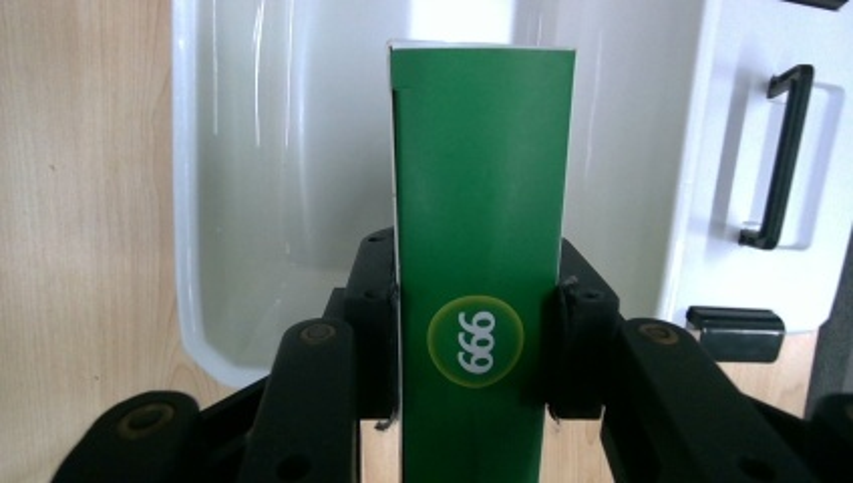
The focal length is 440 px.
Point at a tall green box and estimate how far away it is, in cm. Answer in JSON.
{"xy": [481, 232], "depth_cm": 7.8}
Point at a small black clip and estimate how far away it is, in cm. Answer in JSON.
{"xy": [733, 333], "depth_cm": 28.2}
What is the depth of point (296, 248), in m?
0.26
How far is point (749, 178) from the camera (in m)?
0.28
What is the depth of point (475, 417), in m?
0.09
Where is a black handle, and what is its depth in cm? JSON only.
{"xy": [779, 155], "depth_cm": 24.2}
